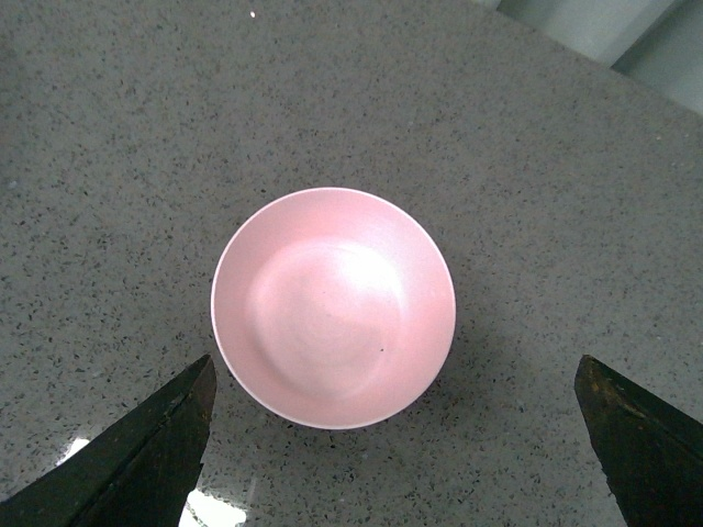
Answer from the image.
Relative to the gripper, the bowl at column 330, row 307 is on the left.
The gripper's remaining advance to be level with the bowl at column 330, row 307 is 5.3 in.
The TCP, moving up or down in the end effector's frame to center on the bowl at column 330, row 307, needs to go 3.1 in down.
